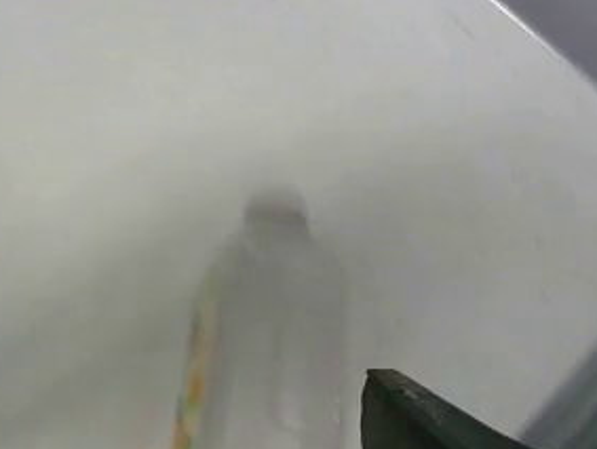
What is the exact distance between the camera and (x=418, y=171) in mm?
656

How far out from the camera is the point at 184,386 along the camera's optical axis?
1.613ft

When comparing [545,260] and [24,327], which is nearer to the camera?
[24,327]

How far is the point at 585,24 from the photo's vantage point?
0.822 metres

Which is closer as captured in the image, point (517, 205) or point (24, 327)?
point (24, 327)

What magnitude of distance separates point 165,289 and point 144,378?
0.209 feet

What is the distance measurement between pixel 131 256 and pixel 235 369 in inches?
5.38

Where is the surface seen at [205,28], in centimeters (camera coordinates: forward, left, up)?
(65.8, 7.4, 15.3)

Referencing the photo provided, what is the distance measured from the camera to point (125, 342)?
496 millimetres

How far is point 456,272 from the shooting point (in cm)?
61.6

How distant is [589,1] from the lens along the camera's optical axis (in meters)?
0.809

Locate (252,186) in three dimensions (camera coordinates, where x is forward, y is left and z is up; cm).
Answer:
(59.3, 3.4, 2.6)

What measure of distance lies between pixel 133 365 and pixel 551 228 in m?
0.351

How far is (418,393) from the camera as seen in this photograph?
130mm

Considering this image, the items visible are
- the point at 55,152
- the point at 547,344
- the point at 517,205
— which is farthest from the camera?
the point at 517,205

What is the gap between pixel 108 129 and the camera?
1.885ft

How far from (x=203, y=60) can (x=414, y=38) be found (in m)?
0.195

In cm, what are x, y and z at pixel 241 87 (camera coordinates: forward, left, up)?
(63.9, 4.5, 10.3)

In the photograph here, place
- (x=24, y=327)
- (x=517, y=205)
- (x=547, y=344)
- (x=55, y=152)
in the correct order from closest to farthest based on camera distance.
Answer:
(x=24, y=327) → (x=55, y=152) → (x=547, y=344) → (x=517, y=205)

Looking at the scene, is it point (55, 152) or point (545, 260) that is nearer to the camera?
point (55, 152)

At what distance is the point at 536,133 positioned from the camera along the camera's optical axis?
28.55 inches

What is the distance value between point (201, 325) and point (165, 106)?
201 mm

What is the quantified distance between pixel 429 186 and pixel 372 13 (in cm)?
17.4
